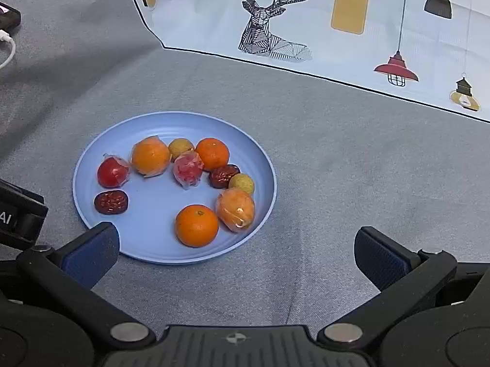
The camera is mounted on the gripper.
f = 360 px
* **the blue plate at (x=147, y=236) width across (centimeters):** 20
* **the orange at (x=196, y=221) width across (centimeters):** 4
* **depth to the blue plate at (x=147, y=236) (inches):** 12
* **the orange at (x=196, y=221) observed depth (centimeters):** 30
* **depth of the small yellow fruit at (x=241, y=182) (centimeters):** 35
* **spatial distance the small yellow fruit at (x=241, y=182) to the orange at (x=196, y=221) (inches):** 3
